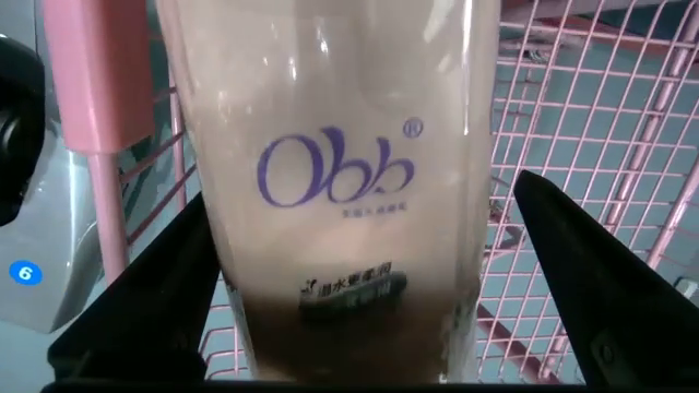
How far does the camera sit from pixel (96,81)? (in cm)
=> 8.9 centimetres
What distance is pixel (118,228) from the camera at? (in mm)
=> 104 millimetres
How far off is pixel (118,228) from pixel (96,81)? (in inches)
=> 1.6 inches
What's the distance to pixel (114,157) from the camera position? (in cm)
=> 9.8 centimetres
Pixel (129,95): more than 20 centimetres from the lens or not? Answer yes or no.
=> No
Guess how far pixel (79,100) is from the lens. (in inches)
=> 3.5 inches
